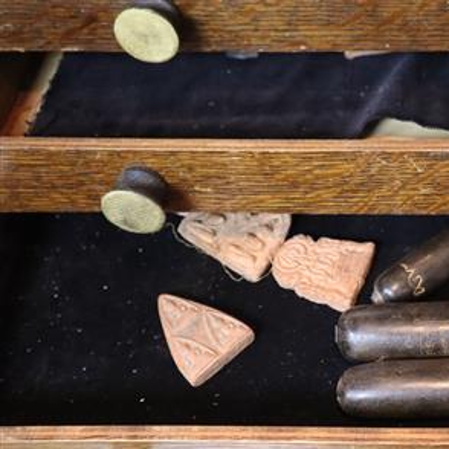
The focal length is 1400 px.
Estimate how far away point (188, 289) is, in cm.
62.0
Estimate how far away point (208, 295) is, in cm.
61.7
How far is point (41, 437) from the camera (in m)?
0.55
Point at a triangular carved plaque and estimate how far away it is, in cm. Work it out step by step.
Pixel: (200, 336)
Edges: (158, 306), (231, 359)
Size in the image = √((231 - 158)² + (359 - 306)²) = 90 px
Real size ≈ 3.9 cm
Depth = focal length · real size / size in the image = 1400 · 3.9 / 90 = 60.7 cm
